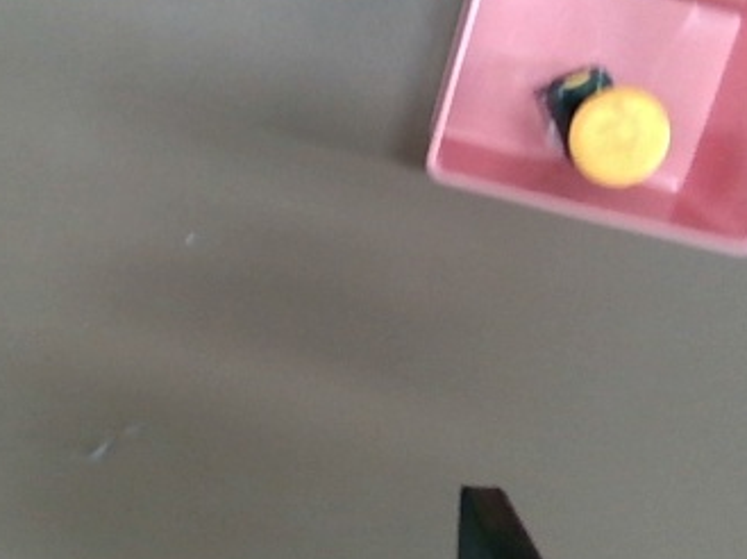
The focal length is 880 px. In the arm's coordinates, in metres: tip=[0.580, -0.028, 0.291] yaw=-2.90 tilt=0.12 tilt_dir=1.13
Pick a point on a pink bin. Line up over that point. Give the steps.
Pink bin: pixel (732, 46)
Spot straight below the gripper: (282, 188)
Gap right in the image: about 0.214 m
Gap up in the image: about 0.070 m
Image right, in the arm's axes = (cos(yaw), sin(yaw)) = (cos(-2.90), sin(-2.90)) = (-0.971, -0.239)
Image up, in the arm's axes = (-sin(yaw), cos(yaw)) = (0.239, -0.971)
Move = gap right * image right + gap up * image up = 0.214 * (-0.971, -0.239) + 0.070 * (0.239, -0.971) = (-0.191, -0.119) m
Target = tip + move = (0.580, -0.028) + (-0.191, -0.119) = (0.389, -0.147) m
Distance to move = sqrt((-0.191)^2 + (-0.119)^2) = 0.225 m
Lined up before the move (within 0.02 m)? 0.225 >= 0.02, so no
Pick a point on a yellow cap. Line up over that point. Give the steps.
Yellow cap: pixel (620, 126)
Spot straight below the gripper: (282, 188)
Gap right in the image: about 0.138 m
Gap up in the image: about 0.043 m
Image right, in the arm's axes = (cos(yaw), sin(yaw)) = (cos(-2.90), sin(-2.90)) = (-0.971, -0.239)
Image up, in the arm's axes = (-sin(yaw), cos(yaw)) = (0.239, -0.971)
Move = gap right * image right + gap up * image up = 0.138 * (-0.971, -0.239) + 0.043 * (0.239, -0.971) = (-0.124, -0.075) m
Target = tip + move = (0.580, -0.028) + (-0.124, -0.075) = (0.456, -0.103) m
Distance to move = sqrt((-0.124)^2 + (-0.075)^2) = 0.145 m
Lined up before the move (within 0.02 m)? 0.145 >= 0.02, so no
